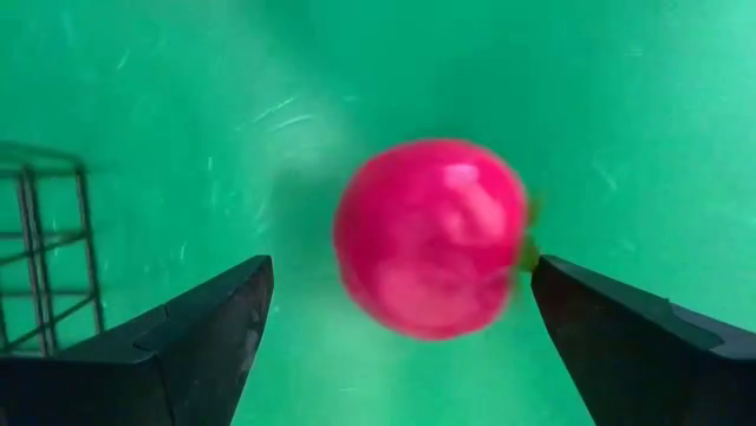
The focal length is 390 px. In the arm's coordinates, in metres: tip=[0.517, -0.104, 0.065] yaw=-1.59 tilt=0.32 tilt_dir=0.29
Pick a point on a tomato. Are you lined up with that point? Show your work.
Tomato: at (431, 237)
Going straight down, the gripper lands at: (415, 273)
Offset right in the picture ≈ 0.005 m
Offset up in the picture ≈ 0.011 m
Picture right, in the arm's axes = (cos(yaw), sin(yaw)) = (cos(-1.59), sin(-1.59)) = (-0.019, -1.000)
Picture up, in the arm's axes = (-sin(yaw), cos(yaw)) = (1.000, -0.019)
Move = offset right · picture right + offset up · picture up = 0.005 · (-0.019, -1.000) + 0.011 · (1.000, -0.019) = (0.011, -0.005) m
New position = tip + move = (0.517, -0.104) + (0.011, -0.005) = (0.528, -0.109) m
Distance to move = √(0.011² + (-0.005)²) = 0.012 m
Lined up (within 0.02 m)? 0.012 < 0.02, so yes
